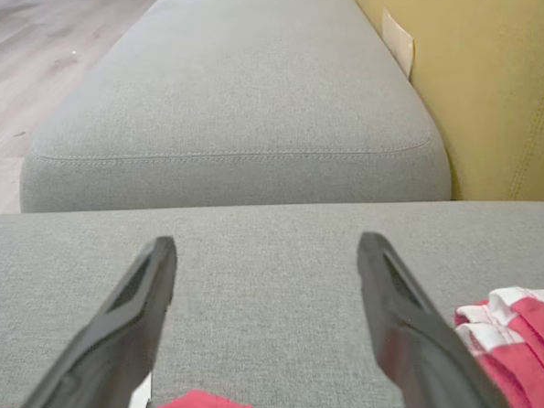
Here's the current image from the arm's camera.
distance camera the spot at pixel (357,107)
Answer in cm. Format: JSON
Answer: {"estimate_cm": 59.8}
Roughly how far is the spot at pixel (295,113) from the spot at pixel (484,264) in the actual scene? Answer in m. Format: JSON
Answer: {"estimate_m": 0.327}
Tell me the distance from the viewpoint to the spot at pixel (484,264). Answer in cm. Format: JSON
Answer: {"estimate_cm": 31.7}
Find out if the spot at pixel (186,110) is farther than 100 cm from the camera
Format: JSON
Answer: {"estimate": false}
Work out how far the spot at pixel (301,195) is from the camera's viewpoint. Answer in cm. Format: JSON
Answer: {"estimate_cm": 54.5}
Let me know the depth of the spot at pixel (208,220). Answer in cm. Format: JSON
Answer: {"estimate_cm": 37.8}
